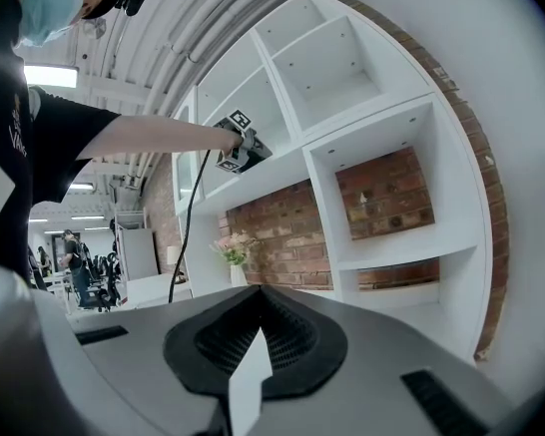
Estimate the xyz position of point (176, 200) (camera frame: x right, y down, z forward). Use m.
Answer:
(-0.497, -0.090, 0.687)

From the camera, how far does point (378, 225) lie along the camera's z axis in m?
0.477

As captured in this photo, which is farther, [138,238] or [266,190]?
[138,238]

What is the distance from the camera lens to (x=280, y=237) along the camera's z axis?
0.710 metres

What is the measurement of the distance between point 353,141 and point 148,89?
7.329ft

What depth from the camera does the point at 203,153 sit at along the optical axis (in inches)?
22.12

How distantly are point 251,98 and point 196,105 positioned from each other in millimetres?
333

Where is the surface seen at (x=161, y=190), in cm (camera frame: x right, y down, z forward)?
(-165.9, -40.9, 189.2)

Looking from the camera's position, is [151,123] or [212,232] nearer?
[151,123]

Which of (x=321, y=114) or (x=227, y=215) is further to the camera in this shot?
(x=227, y=215)

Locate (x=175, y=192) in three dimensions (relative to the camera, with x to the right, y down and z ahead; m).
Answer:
(-0.509, -0.134, 0.692)

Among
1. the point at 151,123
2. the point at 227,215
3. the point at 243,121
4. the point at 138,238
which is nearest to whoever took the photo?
the point at 151,123

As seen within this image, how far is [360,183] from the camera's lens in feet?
1.649

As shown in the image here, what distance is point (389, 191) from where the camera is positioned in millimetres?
446

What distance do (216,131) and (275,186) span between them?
31.0cm

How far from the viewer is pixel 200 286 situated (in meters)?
0.708

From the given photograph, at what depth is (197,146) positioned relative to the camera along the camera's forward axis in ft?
0.954

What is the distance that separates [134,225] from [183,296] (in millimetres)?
2521

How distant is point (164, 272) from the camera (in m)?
1.993

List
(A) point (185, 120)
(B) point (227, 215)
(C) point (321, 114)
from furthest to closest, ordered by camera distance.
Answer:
(B) point (227, 215)
(A) point (185, 120)
(C) point (321, 114)

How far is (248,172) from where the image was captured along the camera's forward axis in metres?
0.388

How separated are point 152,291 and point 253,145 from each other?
1505 millimetres

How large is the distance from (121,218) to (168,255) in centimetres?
218.3
